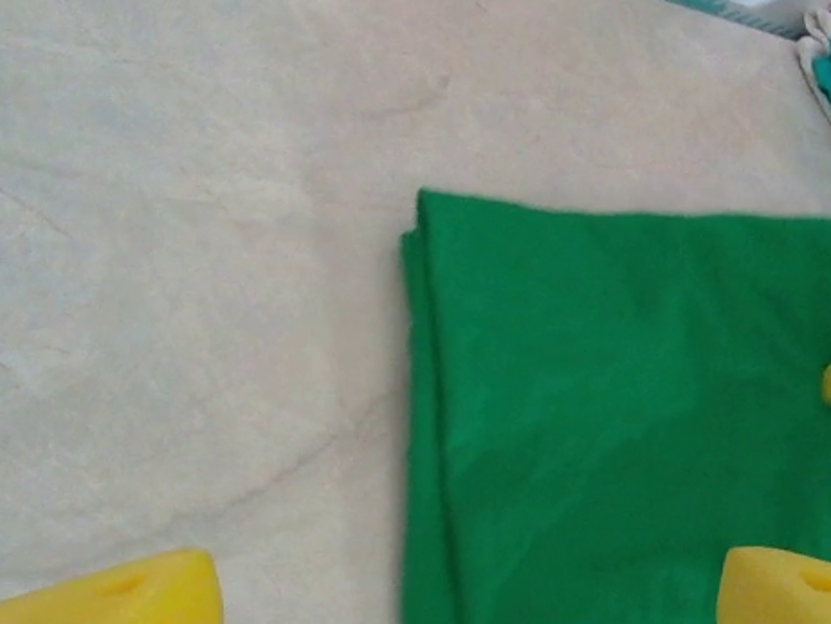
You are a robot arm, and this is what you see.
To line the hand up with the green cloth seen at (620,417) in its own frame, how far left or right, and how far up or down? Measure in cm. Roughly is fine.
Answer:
7 cm right and 10 cm down
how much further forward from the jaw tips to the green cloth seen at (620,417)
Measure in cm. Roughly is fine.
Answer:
About 18 cm
